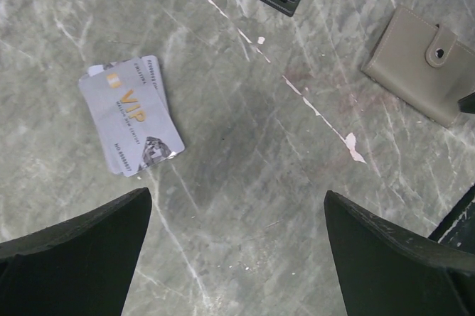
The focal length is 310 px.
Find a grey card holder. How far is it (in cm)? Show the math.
Position in the image: (424, 66)
Opposite edges: (403, 99), (448, 28)
Size in pixels = √((448 − 403)² + (99 − 28)²) = 84 px
Real size ≈ 8.0 cm
Distance = focal length × real size ÷ size in pixels = 310 × 8.0 ÷ 84 = 29.5 cm
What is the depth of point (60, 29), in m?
0.26
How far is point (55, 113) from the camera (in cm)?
25.5
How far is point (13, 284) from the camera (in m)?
0.06
